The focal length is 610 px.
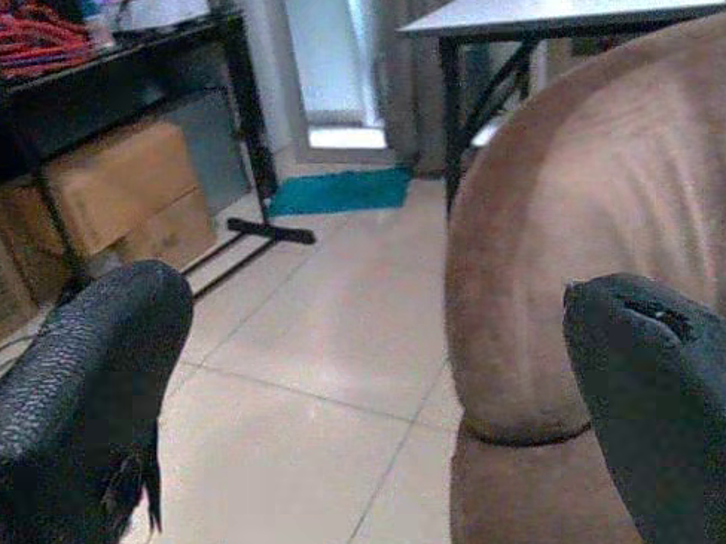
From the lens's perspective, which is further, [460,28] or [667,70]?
[460,28]

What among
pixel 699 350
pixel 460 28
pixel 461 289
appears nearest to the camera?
pixel 699 350

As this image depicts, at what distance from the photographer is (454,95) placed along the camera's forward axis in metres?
1.057

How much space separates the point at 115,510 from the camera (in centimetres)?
7.3

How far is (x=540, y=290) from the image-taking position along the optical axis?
0.593m

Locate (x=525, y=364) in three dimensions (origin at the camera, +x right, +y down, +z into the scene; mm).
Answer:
(158, 90, 601)

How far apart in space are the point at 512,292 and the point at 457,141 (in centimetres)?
55.8

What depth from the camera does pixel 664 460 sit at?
7.7 cm

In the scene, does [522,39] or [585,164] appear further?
[522,39]

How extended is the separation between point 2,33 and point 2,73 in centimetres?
8.6

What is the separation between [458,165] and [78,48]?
2.744 ft

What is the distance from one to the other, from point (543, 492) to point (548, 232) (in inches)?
9.95

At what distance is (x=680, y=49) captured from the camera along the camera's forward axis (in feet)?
2.314

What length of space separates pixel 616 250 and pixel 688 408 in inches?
24.48

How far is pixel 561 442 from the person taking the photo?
656 mm

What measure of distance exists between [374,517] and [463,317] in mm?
577

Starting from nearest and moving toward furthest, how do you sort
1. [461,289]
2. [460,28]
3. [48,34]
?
[461,289] → [460,28] → [48,34]

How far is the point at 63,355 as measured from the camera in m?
0.065

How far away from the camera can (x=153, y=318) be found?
86 millimetres

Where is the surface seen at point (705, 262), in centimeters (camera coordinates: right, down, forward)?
(38.2, -1.1, 69.8)

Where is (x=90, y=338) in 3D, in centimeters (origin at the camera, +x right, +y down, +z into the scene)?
(-3.2, 0.8, 7.0)

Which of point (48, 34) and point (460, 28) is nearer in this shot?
point (460, 28)

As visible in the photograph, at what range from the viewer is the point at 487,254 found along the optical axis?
60.1cm
